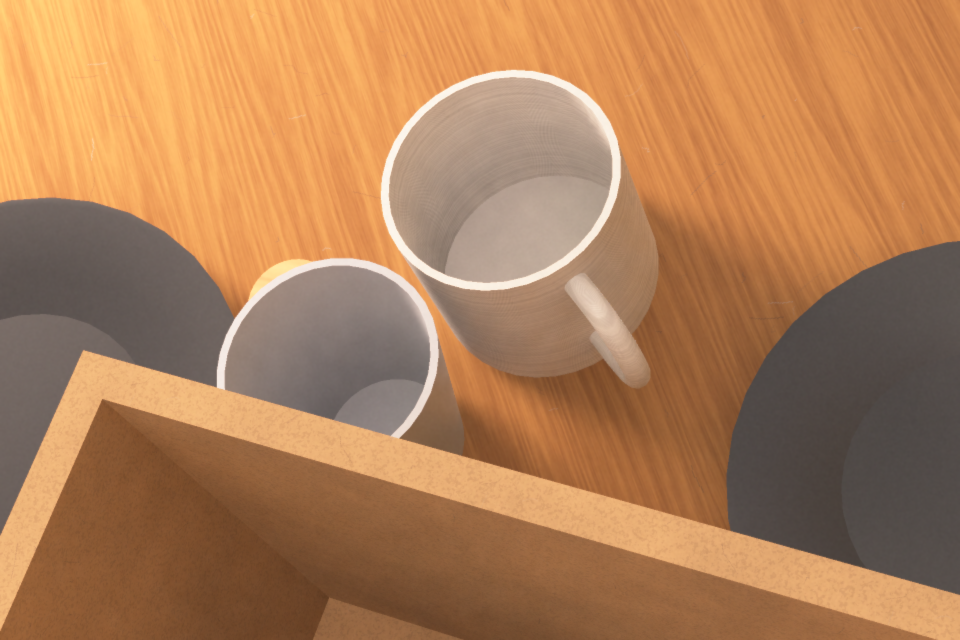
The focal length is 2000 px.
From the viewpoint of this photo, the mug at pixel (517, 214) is 0.83 metres away.
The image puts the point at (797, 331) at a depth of 0.76 metres.
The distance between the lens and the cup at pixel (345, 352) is 0.79 metres.
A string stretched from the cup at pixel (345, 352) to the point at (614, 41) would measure 0.18 metres.
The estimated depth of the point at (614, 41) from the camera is 0.85 metres.
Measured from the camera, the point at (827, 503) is 0.74 metres away.
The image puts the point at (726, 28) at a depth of 0.84 metres.
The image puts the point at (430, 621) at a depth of 0.75 metres.
